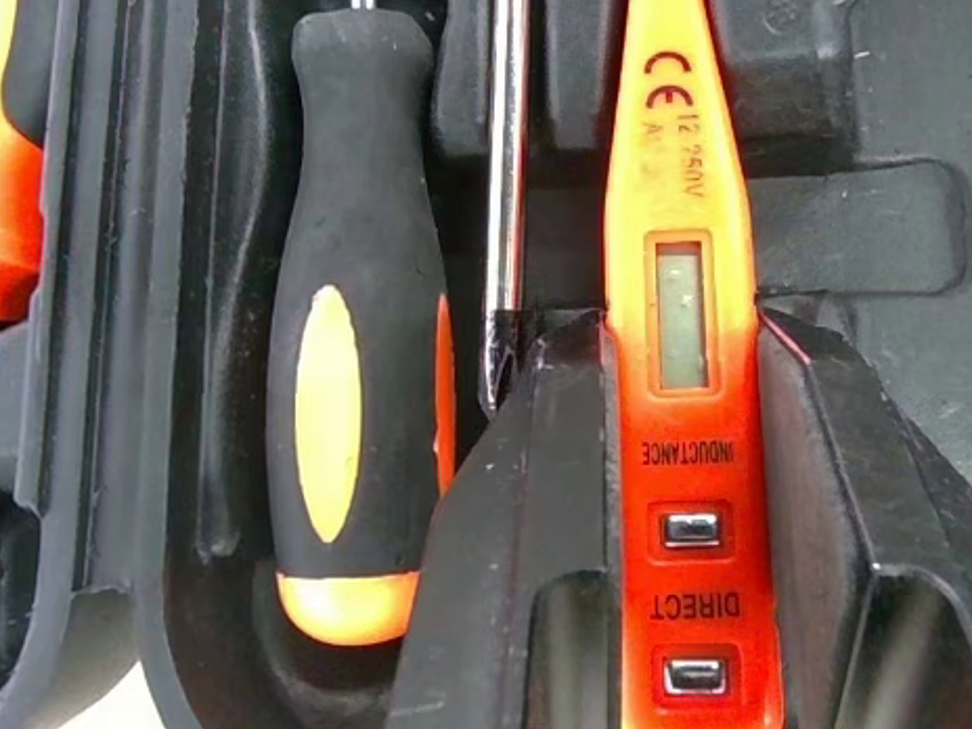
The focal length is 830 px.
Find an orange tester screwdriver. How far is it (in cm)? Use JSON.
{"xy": [700, 602], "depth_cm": 8.7}
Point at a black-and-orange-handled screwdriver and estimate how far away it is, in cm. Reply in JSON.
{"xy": [359, 420], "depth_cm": 10.0}
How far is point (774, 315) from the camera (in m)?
0.10
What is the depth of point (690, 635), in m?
0.09
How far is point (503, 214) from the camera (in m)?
0.11
